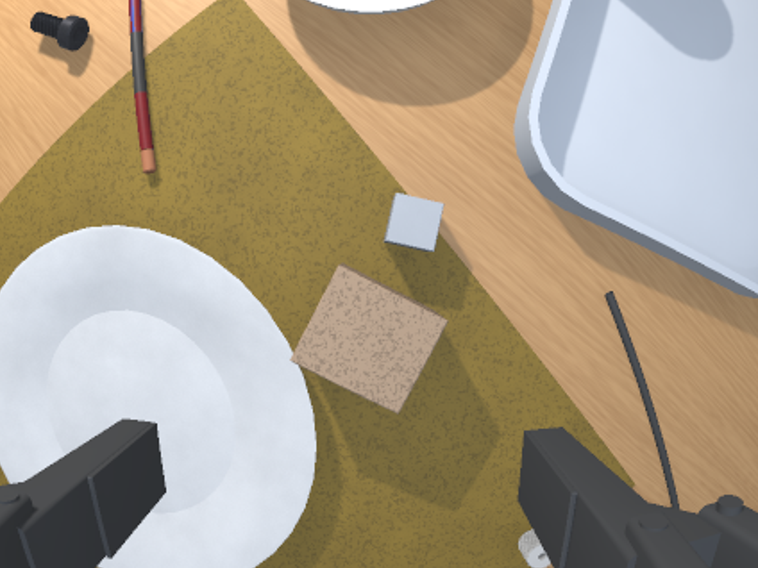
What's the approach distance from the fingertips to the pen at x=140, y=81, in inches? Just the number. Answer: 7.1
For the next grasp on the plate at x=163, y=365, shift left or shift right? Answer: left
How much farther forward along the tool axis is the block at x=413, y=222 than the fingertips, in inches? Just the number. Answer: 6.5
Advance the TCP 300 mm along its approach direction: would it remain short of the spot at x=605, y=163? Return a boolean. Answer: false
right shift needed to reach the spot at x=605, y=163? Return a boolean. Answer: true
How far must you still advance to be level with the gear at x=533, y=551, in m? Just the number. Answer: 0.166
